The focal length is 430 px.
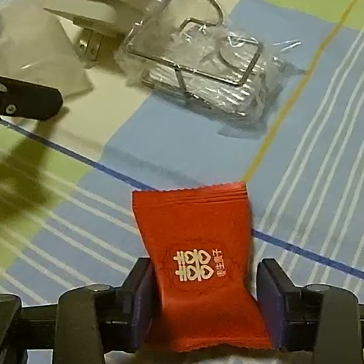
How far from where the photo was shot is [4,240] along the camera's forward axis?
7.12 inches

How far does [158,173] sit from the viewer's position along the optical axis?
198 mm

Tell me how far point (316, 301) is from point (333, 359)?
2.8 centimetres

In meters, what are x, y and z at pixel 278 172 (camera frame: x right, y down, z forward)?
(0.044, -0.005, 0.195)

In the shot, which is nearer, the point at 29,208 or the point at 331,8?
the point at 29,208

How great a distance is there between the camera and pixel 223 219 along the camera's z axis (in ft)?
0.503

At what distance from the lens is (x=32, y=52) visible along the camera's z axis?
22.3 cm

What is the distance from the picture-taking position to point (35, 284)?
0.168 meters

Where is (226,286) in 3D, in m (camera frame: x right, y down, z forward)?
(0.014, 0.033, 0.137)

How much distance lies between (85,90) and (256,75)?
0.094m

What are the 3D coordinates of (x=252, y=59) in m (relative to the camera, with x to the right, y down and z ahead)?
(0.034, -0.059, 0.203)

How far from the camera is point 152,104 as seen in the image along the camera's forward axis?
225 millimetres

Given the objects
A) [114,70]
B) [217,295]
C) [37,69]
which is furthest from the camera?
[114,70]

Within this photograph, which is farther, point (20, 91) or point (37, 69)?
point (37, 69)

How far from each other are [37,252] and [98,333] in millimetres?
107

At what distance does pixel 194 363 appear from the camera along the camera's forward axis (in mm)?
140

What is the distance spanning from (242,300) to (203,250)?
21mm

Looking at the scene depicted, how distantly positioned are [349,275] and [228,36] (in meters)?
0.133

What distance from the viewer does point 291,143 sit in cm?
20.5

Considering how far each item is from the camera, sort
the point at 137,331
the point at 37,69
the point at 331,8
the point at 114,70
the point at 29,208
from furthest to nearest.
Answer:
the point at 331,8
the point at 114,70
the point at 37,69
the point at 29,208
the point at 137,331

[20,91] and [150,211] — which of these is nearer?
[150,211]

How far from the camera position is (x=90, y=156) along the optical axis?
0.206 m

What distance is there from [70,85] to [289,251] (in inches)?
5.63
